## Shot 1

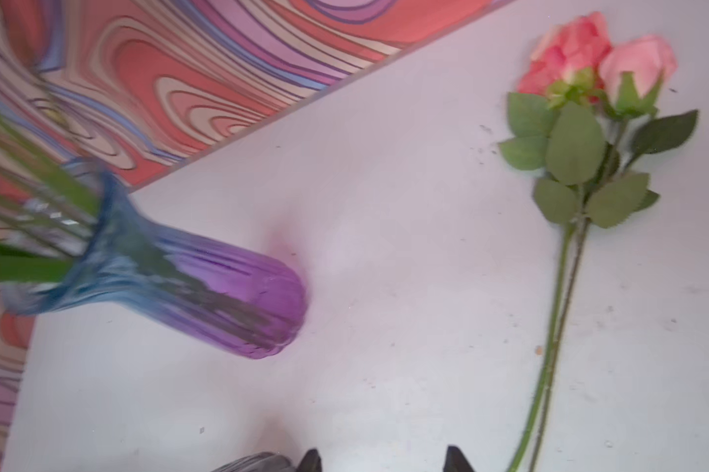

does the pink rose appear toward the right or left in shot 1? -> right
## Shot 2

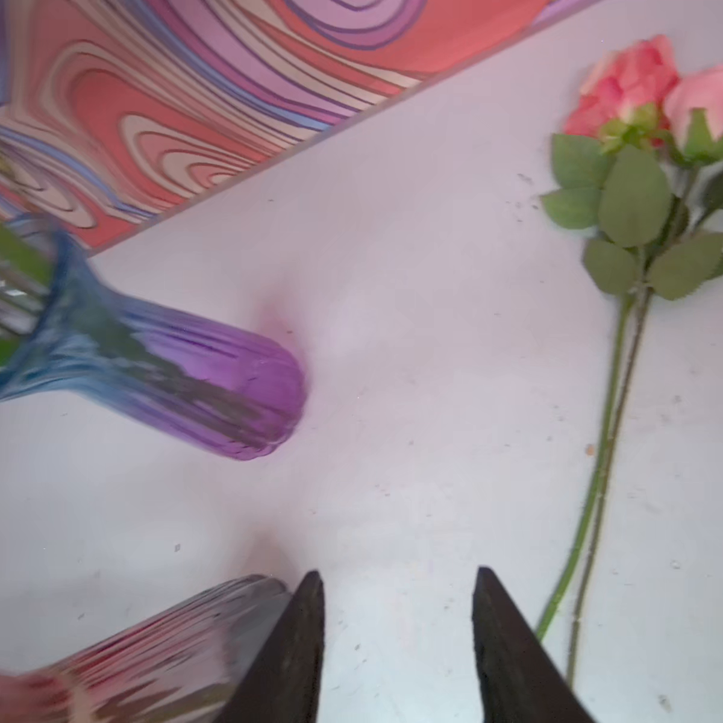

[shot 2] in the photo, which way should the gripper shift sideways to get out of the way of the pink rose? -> left
